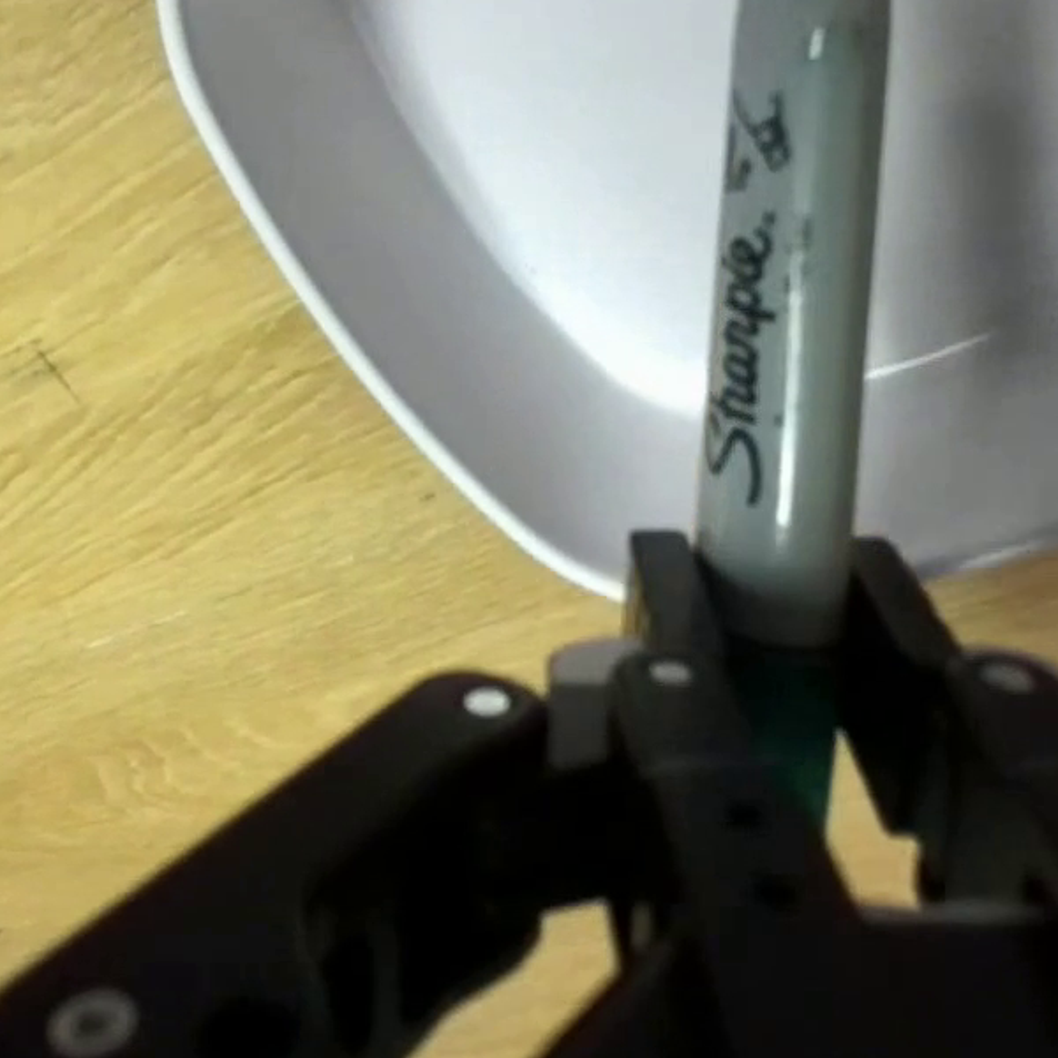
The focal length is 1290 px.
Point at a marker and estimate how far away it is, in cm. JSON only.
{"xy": [796, 244], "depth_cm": 14.8}
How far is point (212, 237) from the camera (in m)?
0.297
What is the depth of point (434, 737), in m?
0.115
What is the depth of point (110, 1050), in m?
0.081
